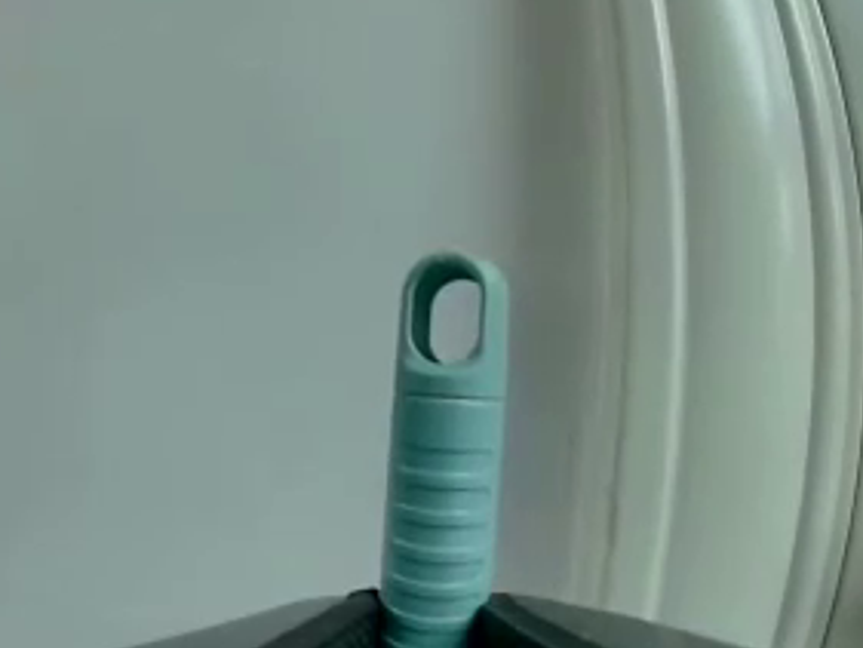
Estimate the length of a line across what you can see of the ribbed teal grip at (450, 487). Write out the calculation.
Physical size ≈ 2.3 cm
Edges: (391, 483), (498, 491)
Size in the image = √((498 - 391)² + (491 - 483)²) = 107 px
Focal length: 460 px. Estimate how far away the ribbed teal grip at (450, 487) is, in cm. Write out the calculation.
Depth = focal length · physical size / size in the image = 460 · 2.3 / 107 = 9.9 cm
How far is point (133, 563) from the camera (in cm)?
28.0
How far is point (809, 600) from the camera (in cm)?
15.1
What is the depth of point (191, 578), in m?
0.258
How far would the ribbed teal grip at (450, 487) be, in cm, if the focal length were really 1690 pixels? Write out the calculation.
Depth = focal length · physical size / size in the image = 1690 · 2.3 / 107 = 36.3 cm
